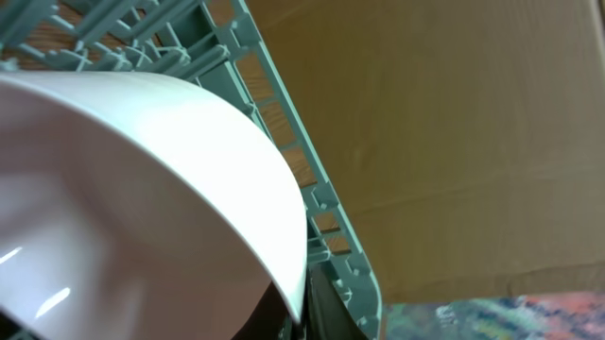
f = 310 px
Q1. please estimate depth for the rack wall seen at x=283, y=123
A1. Roughly 328 millimeters.

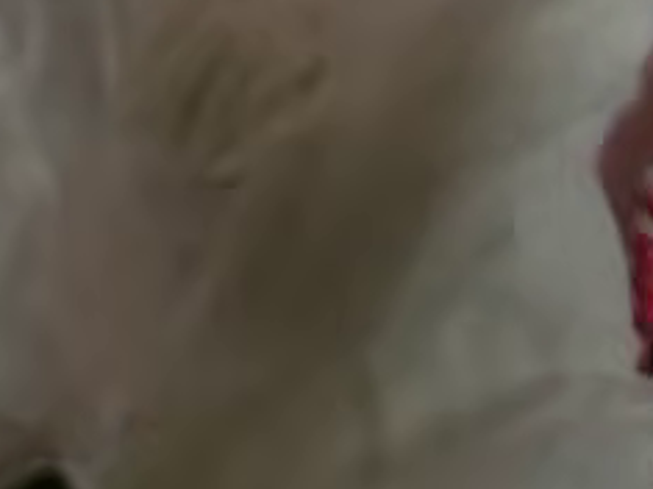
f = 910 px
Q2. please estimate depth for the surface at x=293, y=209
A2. Roughly 81 millimeters.

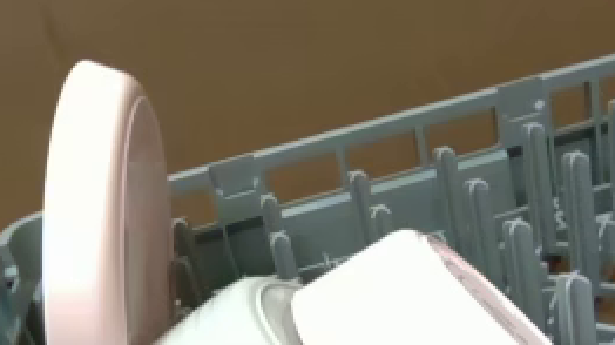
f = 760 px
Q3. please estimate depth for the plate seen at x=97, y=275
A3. Roughly 234 millimeters.

